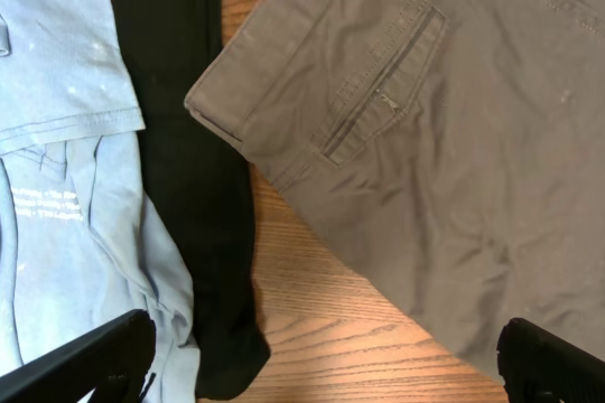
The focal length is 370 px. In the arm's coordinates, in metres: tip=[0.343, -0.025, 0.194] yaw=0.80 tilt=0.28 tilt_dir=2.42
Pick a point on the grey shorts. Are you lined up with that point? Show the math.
Grey shorts: at (458, 127)
Going straight down, the gripper lands at: (332, 200)
Offset right in the picture ≈ 0.098 m
Offset up in the picture ≈ 0.059 m
Picture right, in the arm's axes = (cos(yaw), sin(yaw)) = (cos(0.80), sin(0.80)) = (0.697, 0.717)
Picture up, in the arm's axes = (-sin(yaw), cos(yaw)) = (-0.717, 0.697)
Move = offset right * picture right + offset up * picture up = 0.098 * (0.697, 0.717) + 0.059 * (-0.717, 0.697) = (0.026, 0.111) m
Goal = tip + move = (0.343, -0.025) + (0.026, 0.111) = (0.369, 0.086) m
Length of the move = sqrt(0.026^2 + 0.111^2) = 0.114 m
Lined up (within 0.02 m)? 0.114 >= 0.02, so no
